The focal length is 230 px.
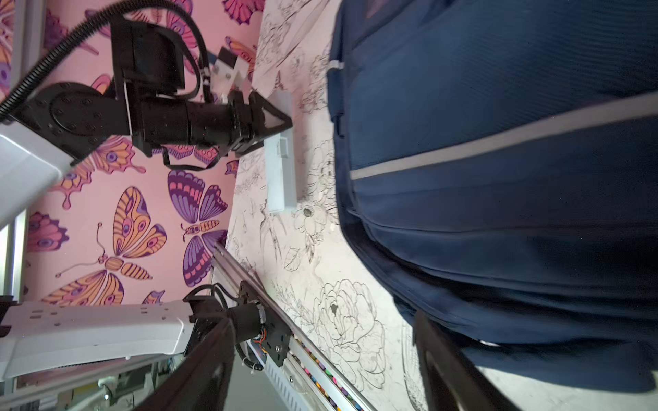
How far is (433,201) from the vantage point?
0.165 m

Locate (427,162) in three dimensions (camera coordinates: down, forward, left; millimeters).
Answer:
(-26, 172, -78)

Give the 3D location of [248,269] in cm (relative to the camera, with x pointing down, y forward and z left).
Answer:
(15.6, 55.5, 17.8)

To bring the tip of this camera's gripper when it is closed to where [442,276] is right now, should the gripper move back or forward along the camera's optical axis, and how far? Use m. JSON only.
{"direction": "forward", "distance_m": 0.072}

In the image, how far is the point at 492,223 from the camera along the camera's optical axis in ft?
0.444

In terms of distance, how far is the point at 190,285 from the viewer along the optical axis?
2.267 ft

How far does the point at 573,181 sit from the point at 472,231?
0.051 m

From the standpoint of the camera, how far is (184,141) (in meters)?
0.304

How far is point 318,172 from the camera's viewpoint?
40.0 cm

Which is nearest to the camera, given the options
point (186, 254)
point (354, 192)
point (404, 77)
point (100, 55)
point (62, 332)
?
point (404, 77)

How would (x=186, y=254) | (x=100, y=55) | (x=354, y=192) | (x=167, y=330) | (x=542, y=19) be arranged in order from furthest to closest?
1. (x=186, y=254)
2. (x=100, y=55)
3. (x=167, y=330)
4. (x=354, y=192)
5. (x=542, y=19)

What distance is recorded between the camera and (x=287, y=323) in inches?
16.89

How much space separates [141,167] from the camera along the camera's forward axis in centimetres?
55.7

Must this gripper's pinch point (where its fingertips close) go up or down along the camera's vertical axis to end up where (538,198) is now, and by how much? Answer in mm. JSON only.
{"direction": "up", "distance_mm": 51}

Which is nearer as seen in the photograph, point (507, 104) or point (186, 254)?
point (507, 104)

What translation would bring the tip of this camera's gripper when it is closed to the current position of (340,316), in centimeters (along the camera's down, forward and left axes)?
(11.0, 24.5, -2.7)

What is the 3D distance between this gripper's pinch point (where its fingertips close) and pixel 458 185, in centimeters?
12.1

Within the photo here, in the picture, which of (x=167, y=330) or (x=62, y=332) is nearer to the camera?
(x=62, y=332)

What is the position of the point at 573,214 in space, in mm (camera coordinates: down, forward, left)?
(6, 111, -120)

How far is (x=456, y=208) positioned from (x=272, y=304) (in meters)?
0.415

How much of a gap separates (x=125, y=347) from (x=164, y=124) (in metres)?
0.277

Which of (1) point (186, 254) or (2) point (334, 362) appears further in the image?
(1) point (186, 254)

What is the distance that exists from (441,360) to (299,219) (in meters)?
0.363

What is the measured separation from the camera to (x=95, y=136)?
24.3 centimetres

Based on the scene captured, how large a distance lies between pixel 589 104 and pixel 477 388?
13.2 centimetres

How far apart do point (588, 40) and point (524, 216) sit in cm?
8.3

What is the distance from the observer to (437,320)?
16.1cm
